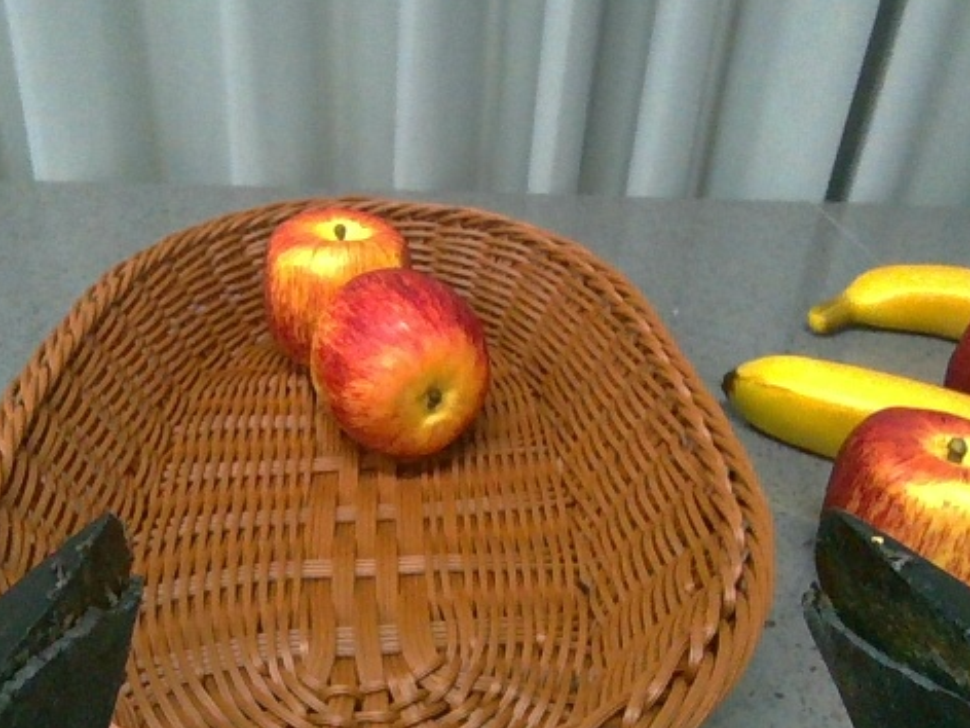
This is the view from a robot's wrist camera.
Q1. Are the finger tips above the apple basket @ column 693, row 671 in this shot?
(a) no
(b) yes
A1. b

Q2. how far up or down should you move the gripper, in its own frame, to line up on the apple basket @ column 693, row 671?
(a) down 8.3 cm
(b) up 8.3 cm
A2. a

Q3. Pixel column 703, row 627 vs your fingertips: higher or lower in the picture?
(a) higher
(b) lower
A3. b

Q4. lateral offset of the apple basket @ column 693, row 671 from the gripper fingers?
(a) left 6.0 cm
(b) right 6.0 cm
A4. b

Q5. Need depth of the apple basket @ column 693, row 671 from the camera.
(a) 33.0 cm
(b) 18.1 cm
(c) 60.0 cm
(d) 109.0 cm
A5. b

